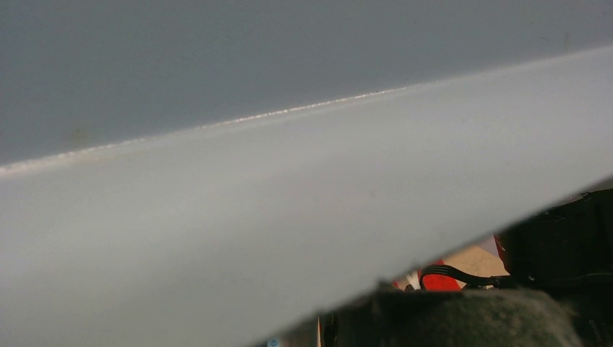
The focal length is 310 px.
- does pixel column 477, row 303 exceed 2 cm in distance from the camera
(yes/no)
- Yes.
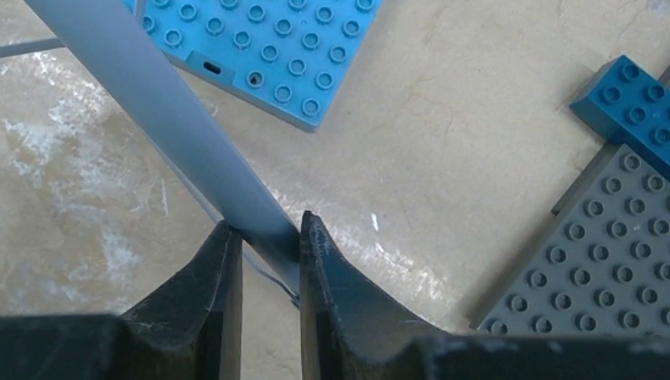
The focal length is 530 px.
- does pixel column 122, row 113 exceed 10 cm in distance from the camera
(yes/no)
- Yes.
